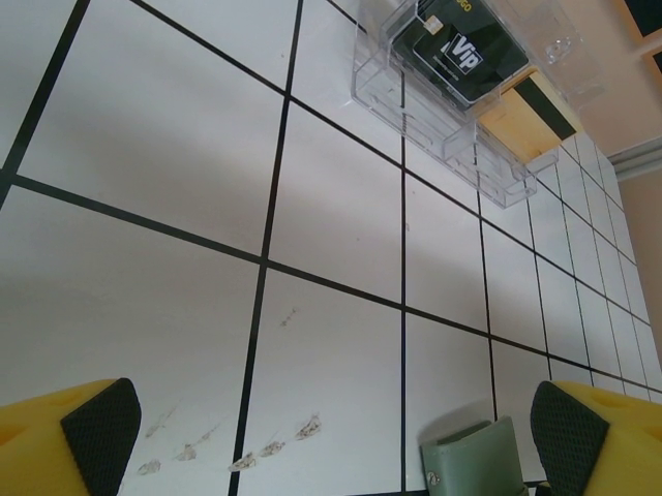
[request] If the photo were rotated a quarter turn counterclockwise, would the tan card @ <517, 114> end up nearer the top or bottom?
[reply] top
[request] Is the black card @ <460, 57> closer to the image's left edge than to its right edge?
[reply] no
